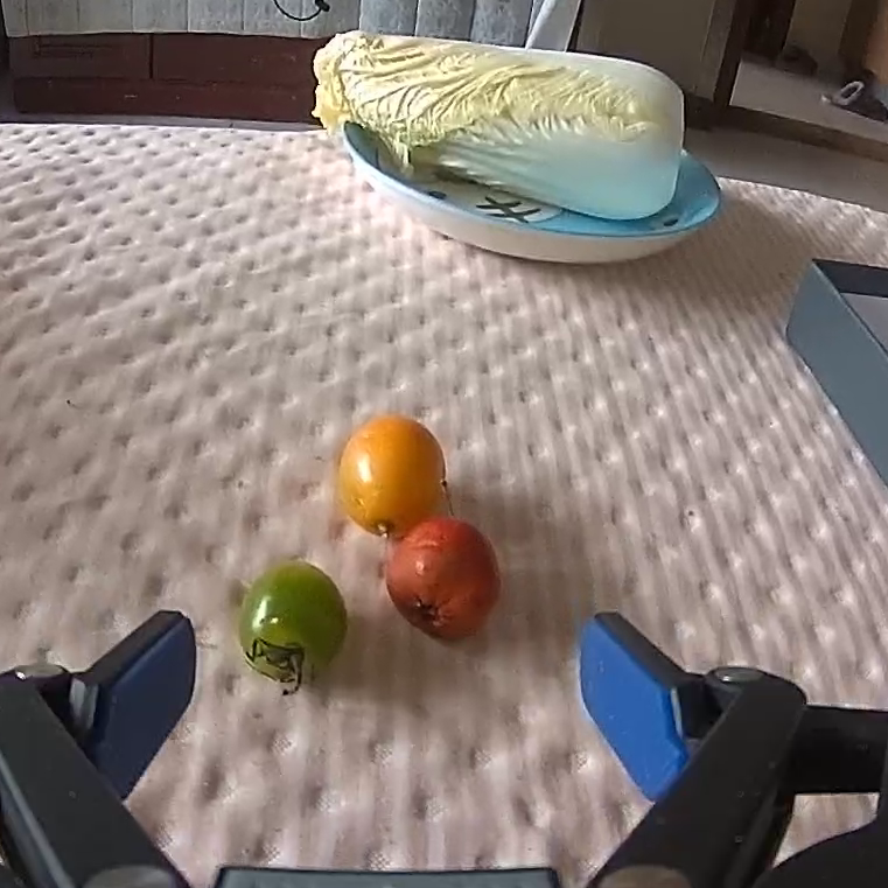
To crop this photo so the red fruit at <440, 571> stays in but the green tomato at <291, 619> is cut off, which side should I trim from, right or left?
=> Left
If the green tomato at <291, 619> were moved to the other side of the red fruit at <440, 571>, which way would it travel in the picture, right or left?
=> Right
